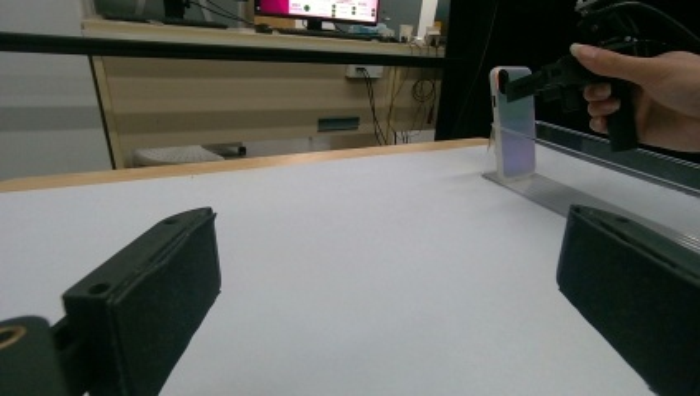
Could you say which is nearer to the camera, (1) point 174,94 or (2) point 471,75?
(1) point 174,94

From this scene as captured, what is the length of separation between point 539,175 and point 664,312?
415 mm

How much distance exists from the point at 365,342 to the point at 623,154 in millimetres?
385

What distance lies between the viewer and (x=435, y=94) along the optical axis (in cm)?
180.1

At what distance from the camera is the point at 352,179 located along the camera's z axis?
0.445 meters

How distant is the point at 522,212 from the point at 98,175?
502 mm

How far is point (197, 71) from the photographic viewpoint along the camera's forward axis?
129.8 centimetres

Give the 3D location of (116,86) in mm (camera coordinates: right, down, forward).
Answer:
(-795, -377, 1205)

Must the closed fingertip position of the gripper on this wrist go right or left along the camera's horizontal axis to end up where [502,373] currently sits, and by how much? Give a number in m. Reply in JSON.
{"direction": "right", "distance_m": 0.075}

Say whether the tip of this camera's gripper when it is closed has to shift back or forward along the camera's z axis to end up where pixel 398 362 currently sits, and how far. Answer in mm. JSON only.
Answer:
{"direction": "forward", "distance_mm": 88}

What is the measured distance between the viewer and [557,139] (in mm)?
473

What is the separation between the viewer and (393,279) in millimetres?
269

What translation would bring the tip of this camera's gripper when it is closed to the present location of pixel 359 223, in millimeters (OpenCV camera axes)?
(-2, 17, 231)

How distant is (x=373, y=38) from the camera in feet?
5.644

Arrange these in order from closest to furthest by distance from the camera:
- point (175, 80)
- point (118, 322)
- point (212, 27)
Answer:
1. point (118, 322)
2. point (175, 80)
3. point (212, 27)

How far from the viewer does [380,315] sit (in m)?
0.233

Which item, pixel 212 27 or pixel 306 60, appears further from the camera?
pixel 212 27

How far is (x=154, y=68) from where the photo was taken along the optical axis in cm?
123.2

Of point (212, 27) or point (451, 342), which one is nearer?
point (451, 342)

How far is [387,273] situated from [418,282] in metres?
0.025

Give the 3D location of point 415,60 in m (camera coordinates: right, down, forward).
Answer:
(0.241, -0.517, 1.342)

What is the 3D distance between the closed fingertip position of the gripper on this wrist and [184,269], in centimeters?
5.9

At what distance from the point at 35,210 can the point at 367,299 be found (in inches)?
12.04

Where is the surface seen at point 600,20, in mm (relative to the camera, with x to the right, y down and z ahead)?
(256, -182, 365)

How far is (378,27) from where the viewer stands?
74.60 inches

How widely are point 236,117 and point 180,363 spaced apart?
1.370 metres

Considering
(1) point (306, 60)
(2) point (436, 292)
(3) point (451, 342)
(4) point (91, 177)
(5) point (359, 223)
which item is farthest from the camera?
(1) point (306, 60)
